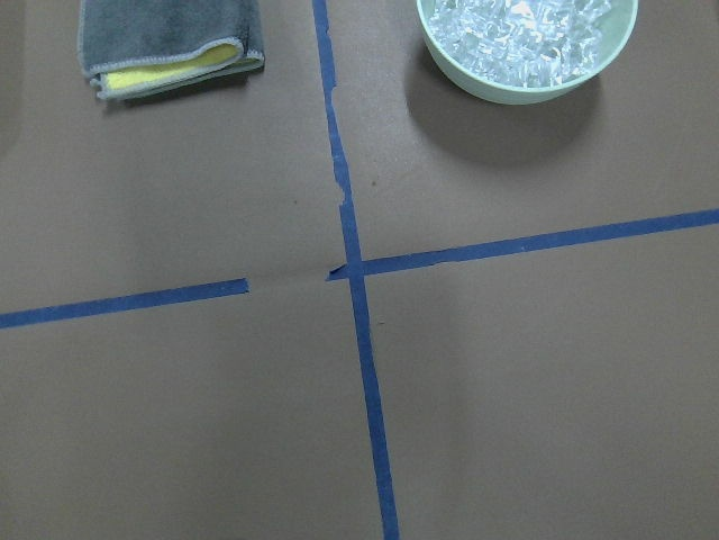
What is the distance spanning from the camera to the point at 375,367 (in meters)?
0.333

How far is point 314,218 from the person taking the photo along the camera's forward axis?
0.350 meters

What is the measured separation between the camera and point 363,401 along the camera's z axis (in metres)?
0.330

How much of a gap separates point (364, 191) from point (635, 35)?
22.4 cm

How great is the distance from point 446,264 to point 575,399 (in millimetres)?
117

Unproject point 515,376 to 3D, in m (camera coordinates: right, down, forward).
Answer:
(0.098, 0.069, 0.330)

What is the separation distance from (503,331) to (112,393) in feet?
0.836

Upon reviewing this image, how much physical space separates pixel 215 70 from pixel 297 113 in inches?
2.43

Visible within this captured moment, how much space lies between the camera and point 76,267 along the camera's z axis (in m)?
0.348

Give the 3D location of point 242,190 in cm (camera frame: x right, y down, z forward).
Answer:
(-8.1, -5.3, 35.4)

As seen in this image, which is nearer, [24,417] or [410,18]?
[24,417]

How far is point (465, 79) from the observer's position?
31.3 centimetres

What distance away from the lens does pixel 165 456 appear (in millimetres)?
327

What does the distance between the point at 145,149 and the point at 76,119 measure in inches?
2.18

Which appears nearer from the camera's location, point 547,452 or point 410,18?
point 547,452

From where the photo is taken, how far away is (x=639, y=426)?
0.324 meters

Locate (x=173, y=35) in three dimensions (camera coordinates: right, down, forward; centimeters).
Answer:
(-12.8, -16.0, 35.6)

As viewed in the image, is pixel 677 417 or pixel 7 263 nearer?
pixel 677 417

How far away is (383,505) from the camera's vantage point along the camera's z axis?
31.9 centimetres

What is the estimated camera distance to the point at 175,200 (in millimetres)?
354

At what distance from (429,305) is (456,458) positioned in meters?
0.096
